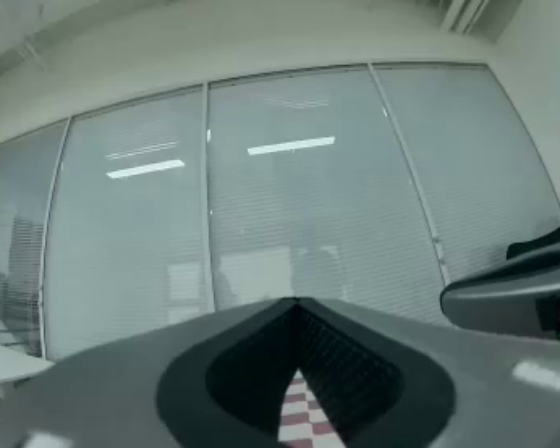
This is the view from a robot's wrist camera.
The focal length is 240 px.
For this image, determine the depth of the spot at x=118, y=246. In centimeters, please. The spot at x=118, y=246 sits about 112.6 centimeters away.
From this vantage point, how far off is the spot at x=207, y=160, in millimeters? Approximately 1195 millimeters.
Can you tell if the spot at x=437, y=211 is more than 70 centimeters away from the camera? yes
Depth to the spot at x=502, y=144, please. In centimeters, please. 111.5 centimeters or so.
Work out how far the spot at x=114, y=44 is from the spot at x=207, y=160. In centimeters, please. Roughly 150.1 centimeters.
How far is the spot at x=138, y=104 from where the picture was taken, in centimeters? The camera is 129.9 centimeters from the spot at x=138, y=104.
